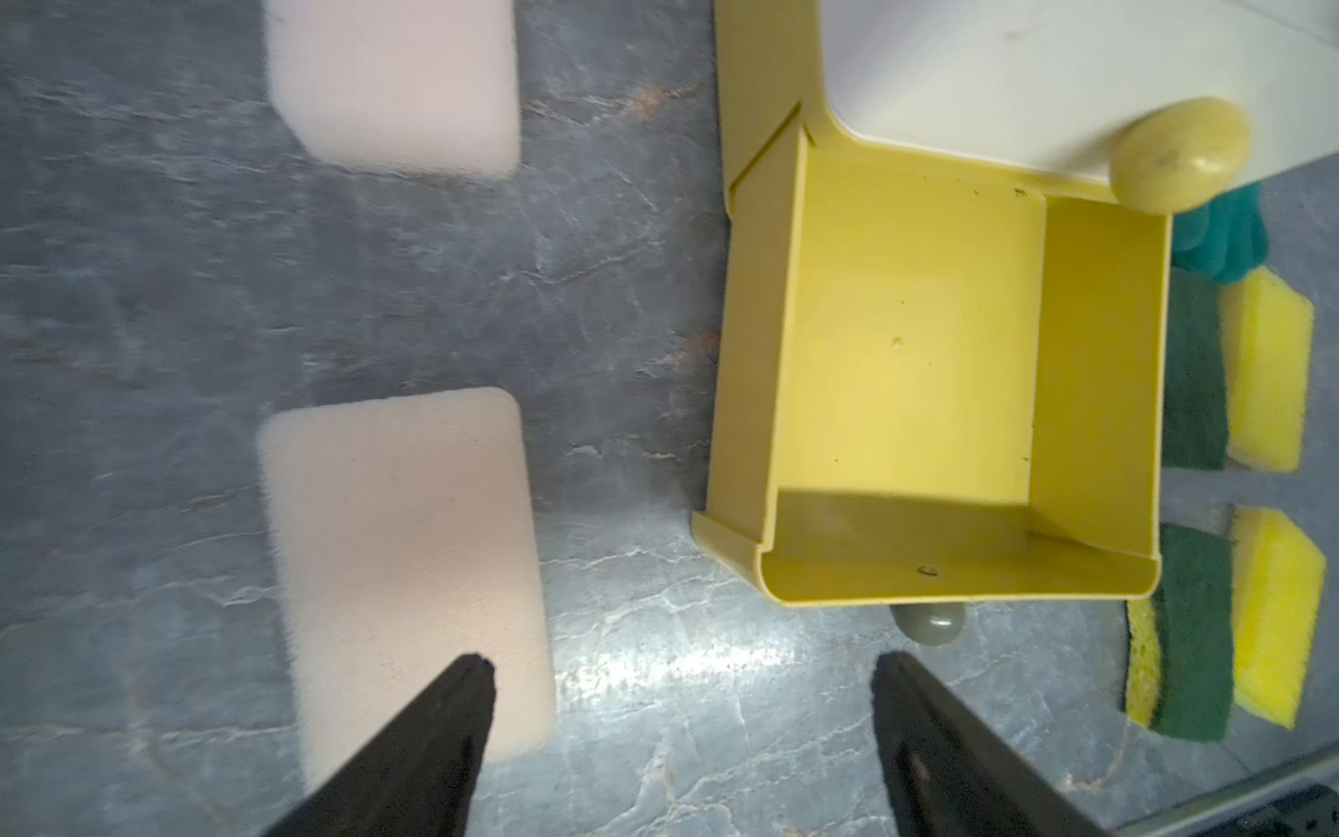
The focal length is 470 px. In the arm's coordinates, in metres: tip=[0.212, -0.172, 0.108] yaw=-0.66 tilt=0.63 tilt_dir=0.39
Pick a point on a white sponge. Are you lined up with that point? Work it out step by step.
White sponge: at (392, 77)
Spot straight below the gripper: (589, 565)
Error right in the picture ≈ -0.073 m
Error up in the picture ≈ 0.169 m
Picture right, in the arm's axes = (cos(yaw), sin(yaw)) = (cos(-0.66), sin(-0.66)) = (0.790, -0.613)
Picture up, in the arm's axes = (-sin(yaw), cos(yaw)) = (0.613, 0.790)
Move = error right · picture right + error up · picture up = -0.073 · (0.790, -0.613) + 0.169 · (0.613, 0.790) = (0.046, 0.178) m
Target = tip + move = (0.212, -0.172) + (0.046, 0.178) = (0.258, 0.006) m
Length of the move = √(0.046² + 0.178²) = 0.184 m
Lined up (within 0.02 m)? 0.184 ≥ 0.02, so no
